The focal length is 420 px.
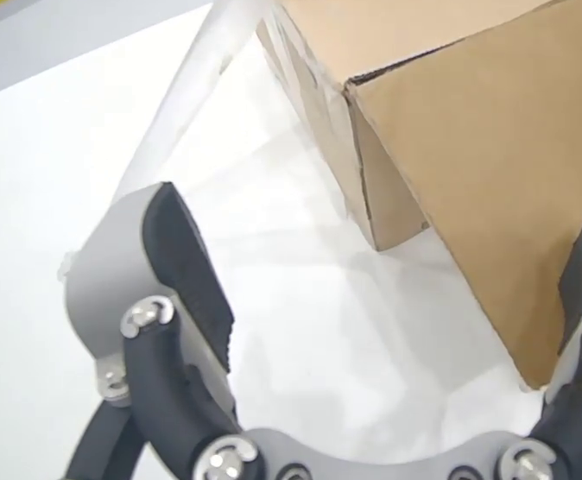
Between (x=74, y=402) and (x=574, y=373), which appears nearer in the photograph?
(x=574, y=373)

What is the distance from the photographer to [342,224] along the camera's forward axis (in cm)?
30.8

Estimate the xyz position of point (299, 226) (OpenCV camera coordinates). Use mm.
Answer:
(7, -10, 315)

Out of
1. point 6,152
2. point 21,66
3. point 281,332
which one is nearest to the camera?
point 281,332

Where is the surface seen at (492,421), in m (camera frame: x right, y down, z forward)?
(0.115, 0.106, 0.230)

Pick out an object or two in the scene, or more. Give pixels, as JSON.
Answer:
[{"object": "clear tape strip", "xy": [205, 61]}]

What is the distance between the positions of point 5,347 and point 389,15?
342 millimetres

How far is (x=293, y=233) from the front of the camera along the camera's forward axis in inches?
12.37

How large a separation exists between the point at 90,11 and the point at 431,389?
1.88 metres

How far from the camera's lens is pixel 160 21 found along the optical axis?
1.51 m

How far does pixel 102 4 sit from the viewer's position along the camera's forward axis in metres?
1.63

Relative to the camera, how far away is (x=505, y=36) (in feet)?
0.46

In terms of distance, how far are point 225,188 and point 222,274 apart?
0.07m

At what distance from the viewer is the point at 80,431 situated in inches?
11.61

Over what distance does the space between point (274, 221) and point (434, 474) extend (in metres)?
0.27

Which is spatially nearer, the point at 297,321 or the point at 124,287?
the point at 124,287

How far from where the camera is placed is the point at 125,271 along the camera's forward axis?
0.09 metres

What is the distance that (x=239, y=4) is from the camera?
0.20 meters
